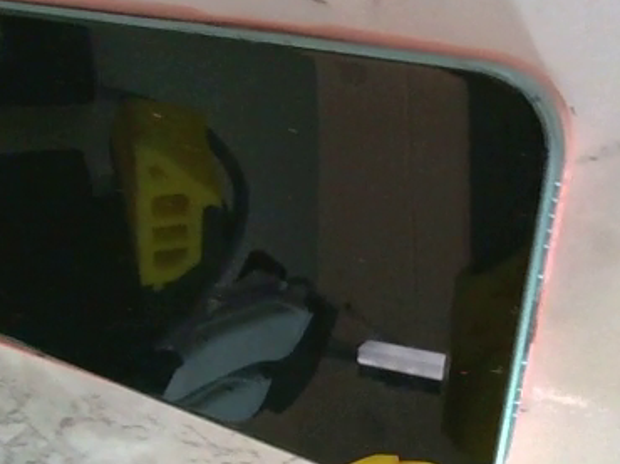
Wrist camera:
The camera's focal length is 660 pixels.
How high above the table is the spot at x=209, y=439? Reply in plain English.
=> It's 0.0 cm up.
